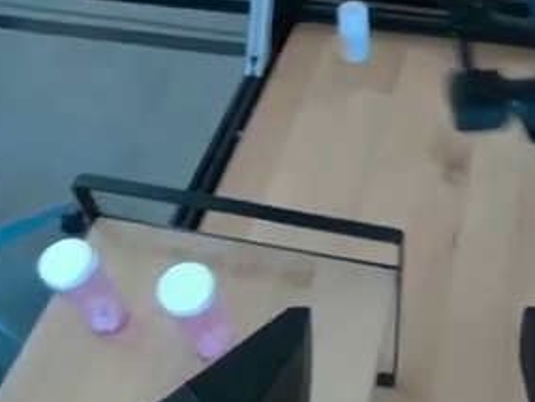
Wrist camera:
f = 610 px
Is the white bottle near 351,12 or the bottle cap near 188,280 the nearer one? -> the bottle cap
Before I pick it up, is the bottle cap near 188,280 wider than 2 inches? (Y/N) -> N
